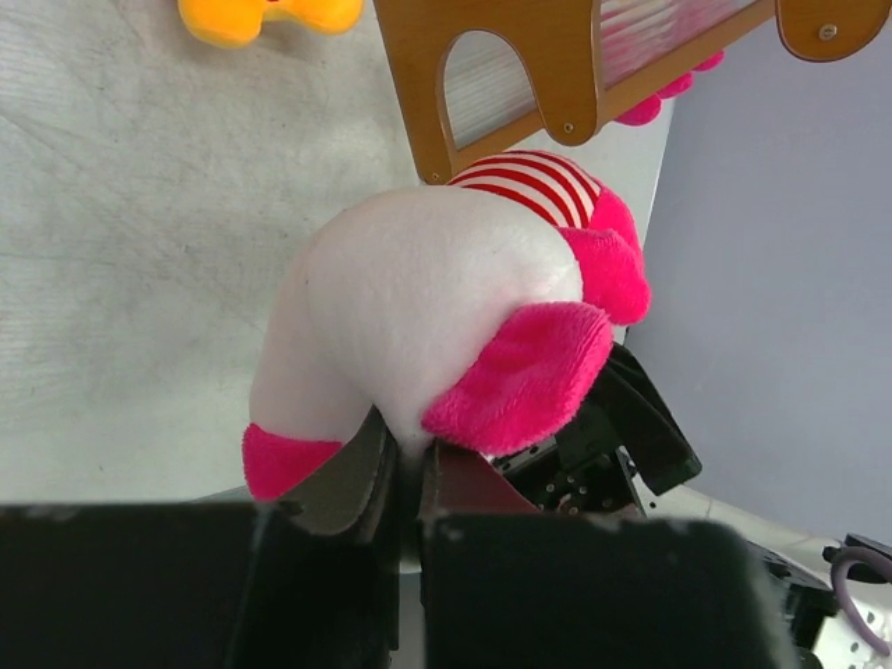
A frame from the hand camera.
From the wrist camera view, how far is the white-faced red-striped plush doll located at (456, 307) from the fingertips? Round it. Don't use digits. four centimetres
